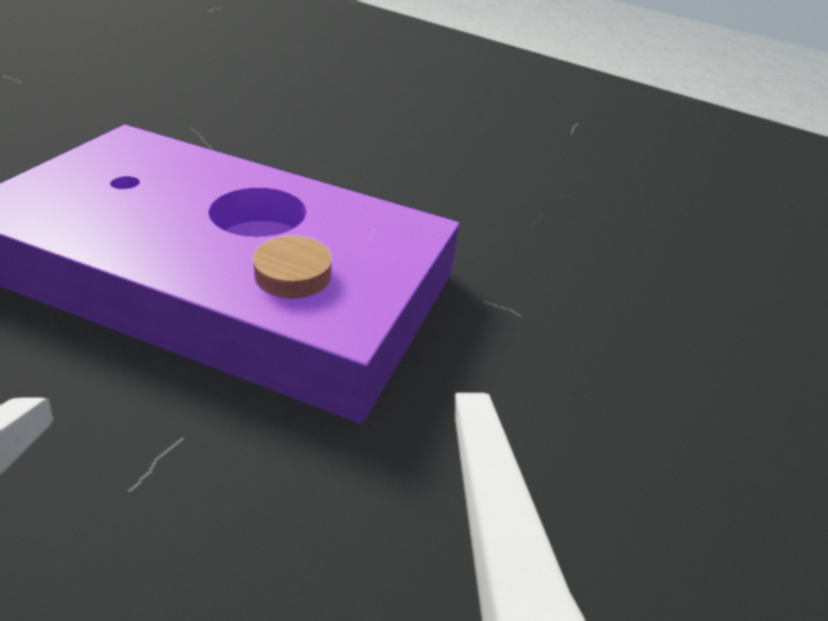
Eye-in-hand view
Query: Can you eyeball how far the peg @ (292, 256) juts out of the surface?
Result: About 0.9 centimeters
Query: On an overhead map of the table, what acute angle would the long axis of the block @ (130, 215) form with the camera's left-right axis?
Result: About 21°
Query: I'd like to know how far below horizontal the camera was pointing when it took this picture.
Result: About 40°
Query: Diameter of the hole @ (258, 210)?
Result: About 4.4 centimeters
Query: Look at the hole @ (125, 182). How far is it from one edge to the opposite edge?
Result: About 1.3 centimeters
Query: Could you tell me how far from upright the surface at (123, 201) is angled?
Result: About 90°
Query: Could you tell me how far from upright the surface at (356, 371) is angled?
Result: About 0°
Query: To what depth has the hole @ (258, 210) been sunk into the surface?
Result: About 1.9 centimeters
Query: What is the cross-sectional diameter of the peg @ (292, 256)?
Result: About 3.1 centimeters
